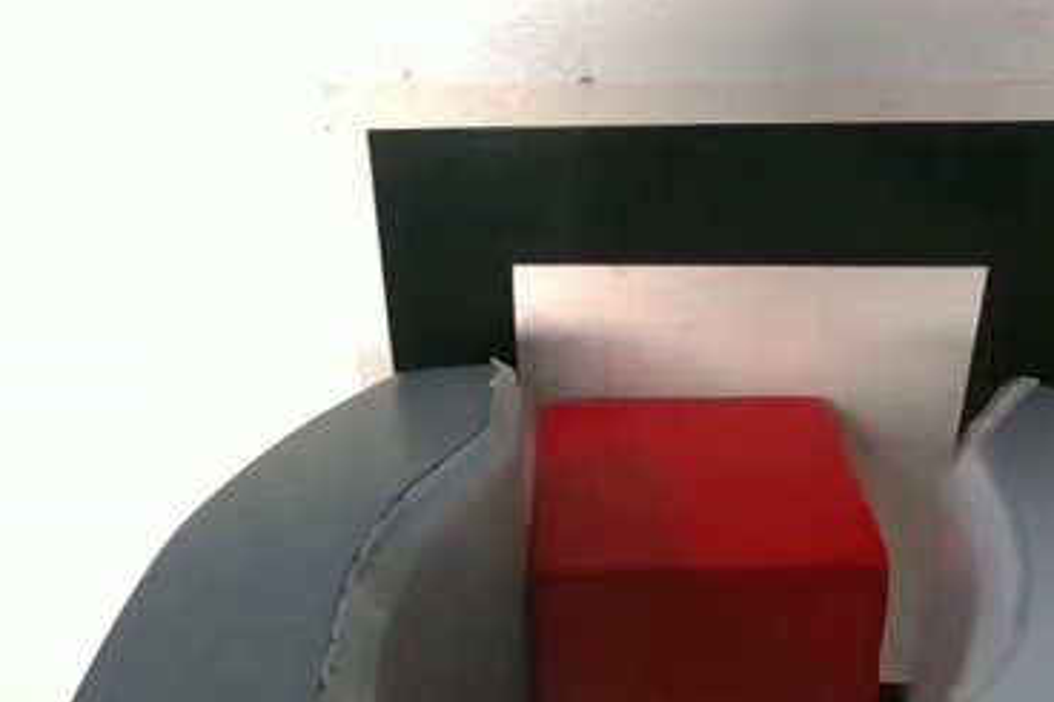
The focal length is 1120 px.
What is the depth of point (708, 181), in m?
0.14
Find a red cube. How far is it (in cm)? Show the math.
Location: (706, 542)
Edges: (531, 606), (883, 606)
Size in pixels = 883 - 531 = 352 px
Real size ≈ 3.9 cm
Depth = focal length × real size / size in pixels = 1120 × 3.9 / 352 = 12.4 cm
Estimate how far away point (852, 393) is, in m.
0.15
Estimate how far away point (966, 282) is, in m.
0.14
